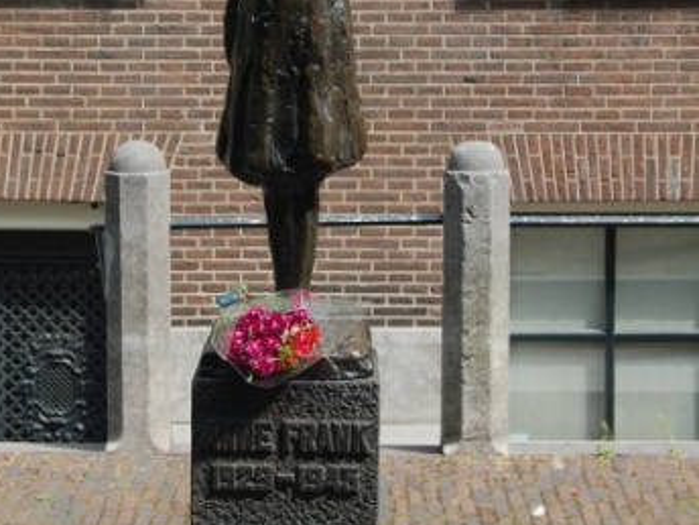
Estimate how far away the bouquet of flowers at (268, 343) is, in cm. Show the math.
Opposite edges: (229, 343), (320, 343)
True size ≈ 28.5 cm
Apparent size = 320 - 229 = 91 px
Focal length ≈ 2130 px
Distance = focal length · true size / apparent size = 2130 · 28.5 / 91 = 667.1 cm
